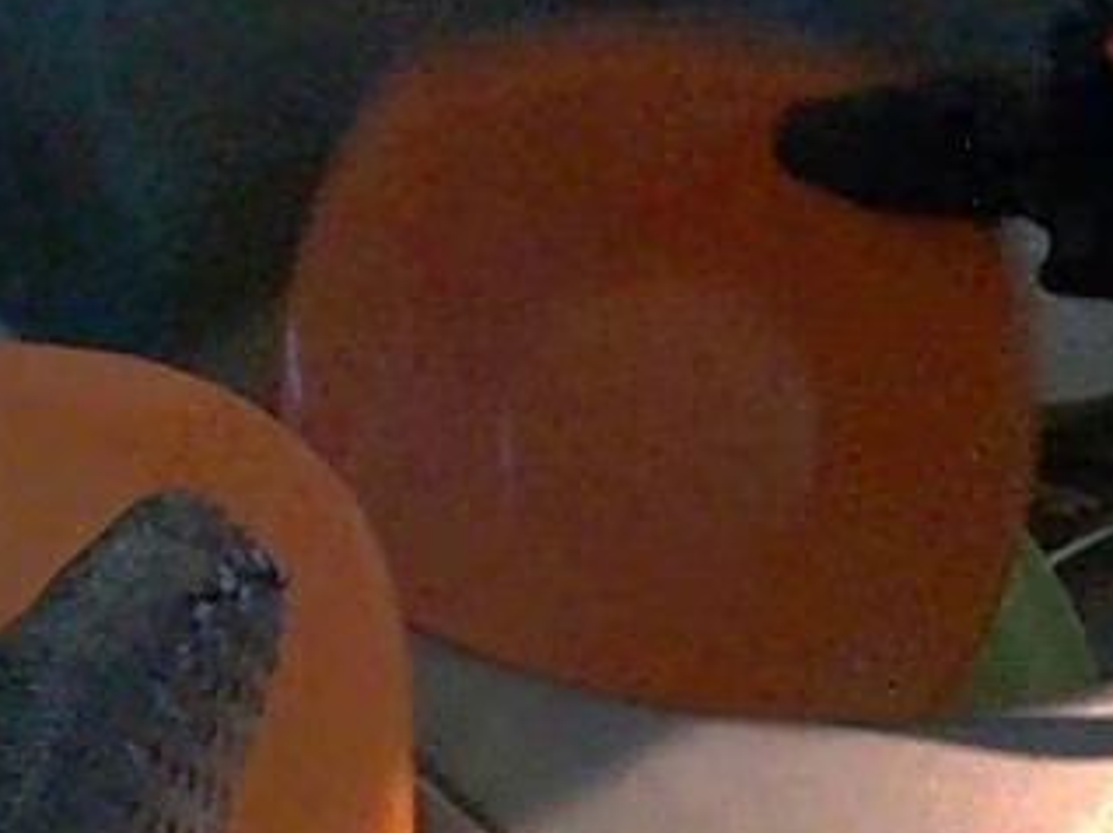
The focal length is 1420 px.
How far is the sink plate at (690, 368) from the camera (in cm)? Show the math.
Real size ≈ 15.0 cm
Endpoints: (289, 311), (1034, 417)
Size in pixels = √((1034 − 289)² + (417 − 311)²) = 753 px
Depth = focal length × real size ÷ size in pixels = 1420 × 15.0 ÷ 753 = 28.3 cm
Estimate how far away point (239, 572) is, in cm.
9.4
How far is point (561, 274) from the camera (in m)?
0.316
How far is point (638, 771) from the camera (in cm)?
18.5
